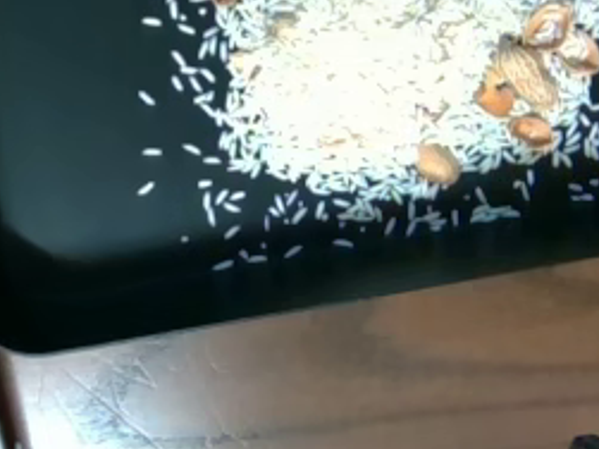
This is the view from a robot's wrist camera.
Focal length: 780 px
(1) Say the depth of the shallow black rectangular tray at [27, 206]. Round it.
Solution: 11 in
(2) Say the depth of the spot at [414, 125]. Round it.
Solution: 11 in
(3) Say the depth of the spot at [163, 87]. Round it.
Solution: 11 in
(4) Say the depth of the spot at [399, 354]. Round it.
Solution: 12 in
(5) Say the depth of the spot at [421, 130]. Round it.
Solution: 11 in
(6) Say the depth of the spot at [273, 168]. Round it.
Solution: 11 in
(7) How far away from the viewer does the spot at [578, 187] sit? Round it.
Solution: 12 in
(8) What's the camera depth reading for the spot at [201, 80]? Round it.
Solution: 11 in
